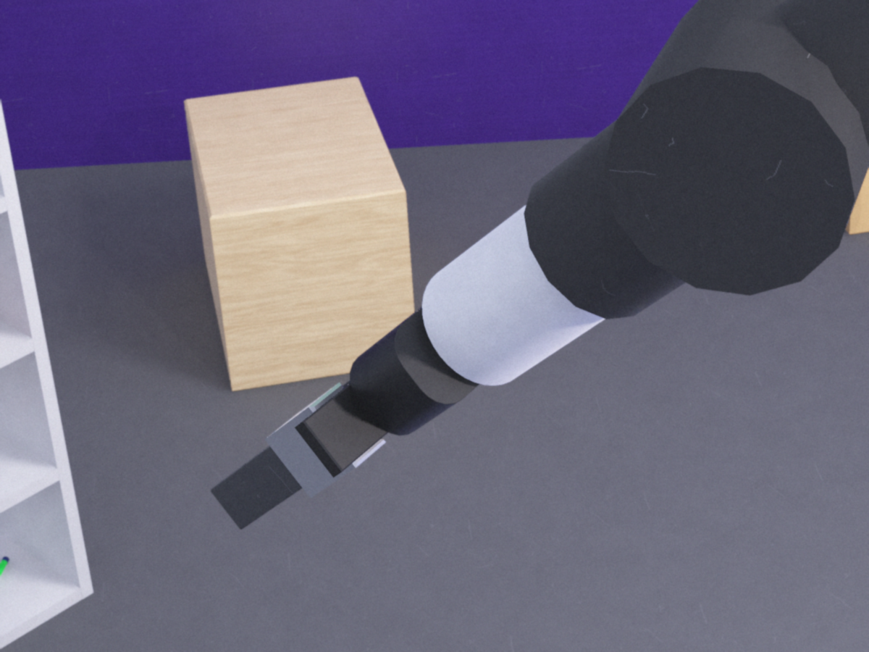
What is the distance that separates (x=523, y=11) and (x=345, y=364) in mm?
885

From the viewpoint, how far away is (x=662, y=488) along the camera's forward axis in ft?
8.826

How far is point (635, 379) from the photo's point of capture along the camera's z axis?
2930mm

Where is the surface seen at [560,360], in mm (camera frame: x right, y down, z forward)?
(195, 53, 2989)

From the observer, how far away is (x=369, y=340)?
9.722ft

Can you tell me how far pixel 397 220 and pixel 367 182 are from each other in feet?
0.240

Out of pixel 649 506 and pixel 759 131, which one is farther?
pixel 649 506

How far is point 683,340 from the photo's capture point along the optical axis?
9.906 feet

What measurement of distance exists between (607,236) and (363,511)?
2187 mm

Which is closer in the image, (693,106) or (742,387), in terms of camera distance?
(693,106)

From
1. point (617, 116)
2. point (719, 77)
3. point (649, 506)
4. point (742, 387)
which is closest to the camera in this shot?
point (719, 77)

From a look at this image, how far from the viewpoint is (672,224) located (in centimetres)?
48.8

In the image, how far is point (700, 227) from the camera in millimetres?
486

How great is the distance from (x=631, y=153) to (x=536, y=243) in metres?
0.063

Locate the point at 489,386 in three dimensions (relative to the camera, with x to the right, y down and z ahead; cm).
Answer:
(8.3, 9.2, 293.7)

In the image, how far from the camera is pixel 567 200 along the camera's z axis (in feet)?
1.734

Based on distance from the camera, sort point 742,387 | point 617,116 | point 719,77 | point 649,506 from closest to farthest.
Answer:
1. point 719,77
2. point 649,506
3. point 742,387
4. point 617,116

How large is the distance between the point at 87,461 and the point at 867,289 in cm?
126.7

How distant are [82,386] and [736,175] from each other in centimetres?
260.6

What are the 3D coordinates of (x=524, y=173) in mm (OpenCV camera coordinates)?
(165, -279, 3541)

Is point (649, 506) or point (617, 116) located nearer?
point (649, 506)

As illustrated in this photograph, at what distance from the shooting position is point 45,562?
2.589m

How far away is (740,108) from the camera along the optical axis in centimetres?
46.6
